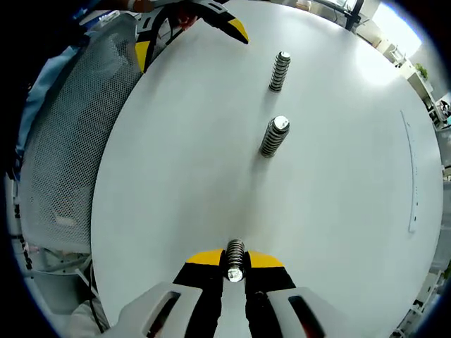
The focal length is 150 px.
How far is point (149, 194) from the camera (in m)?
0.152
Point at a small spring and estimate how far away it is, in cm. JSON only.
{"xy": [277, 129], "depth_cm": 9.6}
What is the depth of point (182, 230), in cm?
14.5
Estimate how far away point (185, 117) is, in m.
0.162
